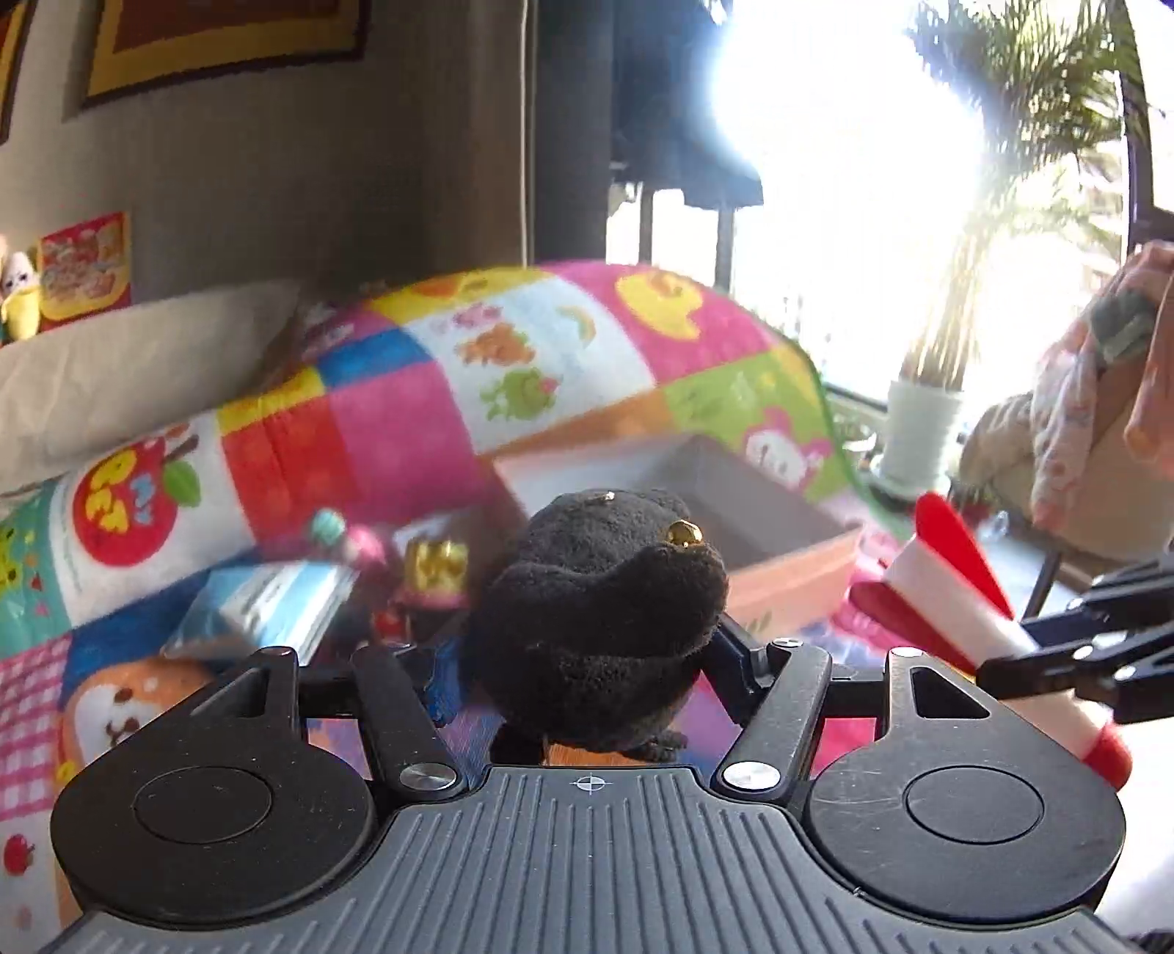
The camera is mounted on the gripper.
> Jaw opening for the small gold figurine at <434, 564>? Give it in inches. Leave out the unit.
1.6
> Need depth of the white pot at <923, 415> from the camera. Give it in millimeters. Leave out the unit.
1538
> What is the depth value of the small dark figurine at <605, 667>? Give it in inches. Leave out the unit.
4.8
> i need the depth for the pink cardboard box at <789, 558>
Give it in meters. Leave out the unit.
0.308
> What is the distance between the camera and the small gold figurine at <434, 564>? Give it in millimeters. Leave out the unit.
331
